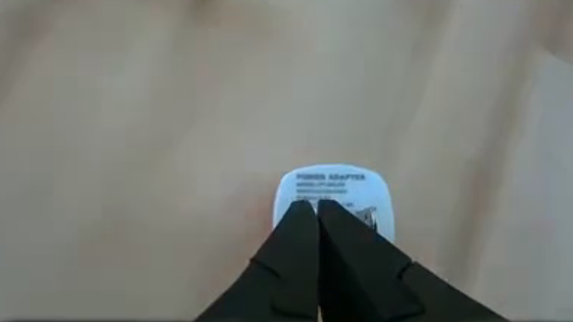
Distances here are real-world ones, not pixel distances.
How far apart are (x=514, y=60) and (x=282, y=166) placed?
0.361 feet

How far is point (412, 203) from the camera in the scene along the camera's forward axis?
17.4 cm

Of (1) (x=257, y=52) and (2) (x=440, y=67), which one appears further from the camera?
(2) (x=440, y=67)

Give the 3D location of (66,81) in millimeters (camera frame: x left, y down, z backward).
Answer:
(68, -25, -147)

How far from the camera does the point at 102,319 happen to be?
0.140m

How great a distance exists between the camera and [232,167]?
0.517 feet

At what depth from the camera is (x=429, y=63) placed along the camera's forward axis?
0.611ft

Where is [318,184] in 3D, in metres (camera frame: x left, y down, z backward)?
(-0.008, 0.006, -0.123)

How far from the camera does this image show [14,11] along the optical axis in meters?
0.145

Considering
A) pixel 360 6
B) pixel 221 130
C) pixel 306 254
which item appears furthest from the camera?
pixel 360 6

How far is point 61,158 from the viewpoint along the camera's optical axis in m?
0.143

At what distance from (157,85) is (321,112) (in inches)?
2.23

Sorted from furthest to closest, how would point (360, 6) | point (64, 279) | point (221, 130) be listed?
point (360, 6)
point (221, 130)
point (64, 279)

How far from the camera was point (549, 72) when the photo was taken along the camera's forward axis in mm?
203

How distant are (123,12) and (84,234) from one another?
72 mm

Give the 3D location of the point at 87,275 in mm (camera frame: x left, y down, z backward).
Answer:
(58, 33, -140)

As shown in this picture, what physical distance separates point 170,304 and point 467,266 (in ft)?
0.342

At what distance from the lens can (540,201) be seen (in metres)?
0.191

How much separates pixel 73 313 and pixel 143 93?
69mm

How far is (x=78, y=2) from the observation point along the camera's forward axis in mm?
152

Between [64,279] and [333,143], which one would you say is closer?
[64,279]

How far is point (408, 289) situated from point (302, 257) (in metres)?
0.018

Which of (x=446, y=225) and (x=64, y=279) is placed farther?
(x=446, y=225)
